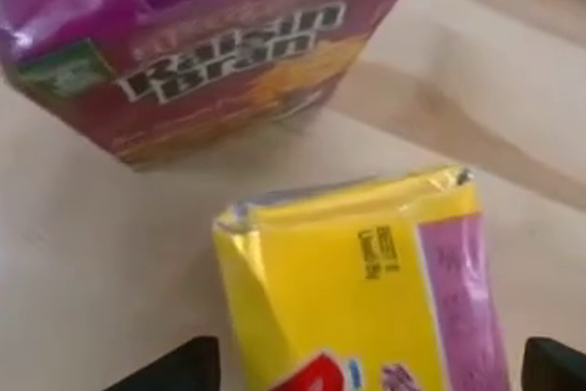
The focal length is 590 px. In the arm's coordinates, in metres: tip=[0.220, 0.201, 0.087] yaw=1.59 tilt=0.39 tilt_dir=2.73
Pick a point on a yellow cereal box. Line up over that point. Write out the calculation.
Yellow cereal box: pixel (368, 368)
Spot straight below the gripper: (380, 366)
Gap right in the image ≈ -0.007 m
Gap up in the image ≈ 0.003 m
Image right, in the arm's axes = (cos(yaw), sin(yaw)) = (cos(1.59), sin(1.59)) = (-0.019, 1.000)
Image up, in the arm's axes = (-sin(yaw), cos(yaw)) = (-1.000, -0.019)
Move = gap right × image right + gap up × image up = -0.007 × (-0.019, 1.000) + 0.003 × (-1.000, -0.019) = (-0.003, -0.007) m
Goal = tip + move = (0.220, 0.201) + (-0.003, -0.007) = (0.217, 0.194) m
Length of the move = √((-0.003)² + (-0.007)²) = 0.008 m
Lined up before the move (within 0.02 m)? 0.008 < 0.02, so yes
